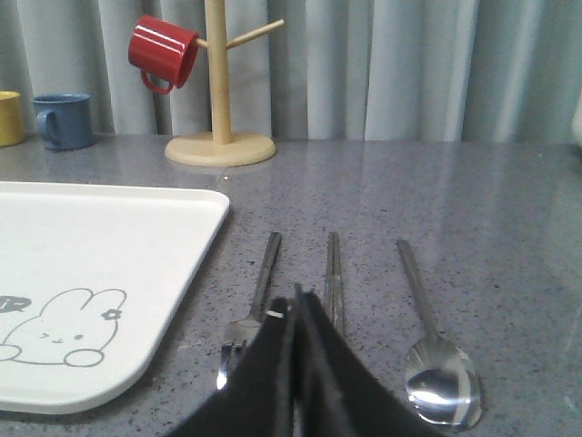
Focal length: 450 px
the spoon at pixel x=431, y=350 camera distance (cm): 25
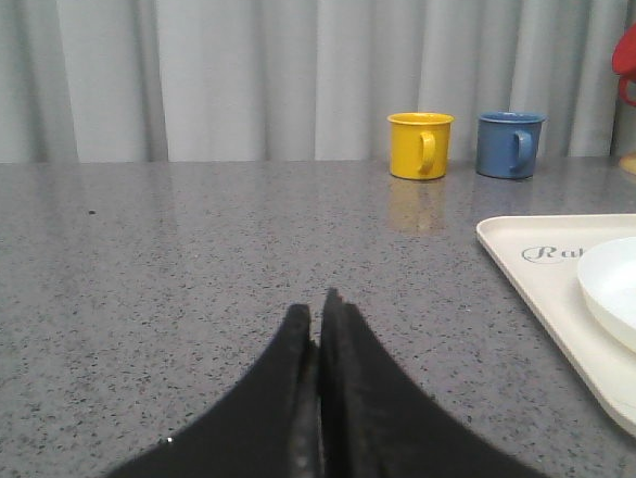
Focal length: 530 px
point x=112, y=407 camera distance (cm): 25
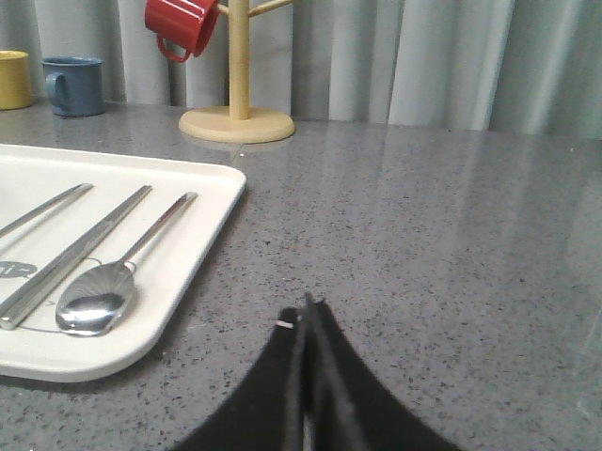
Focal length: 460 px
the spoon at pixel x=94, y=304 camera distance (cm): 25
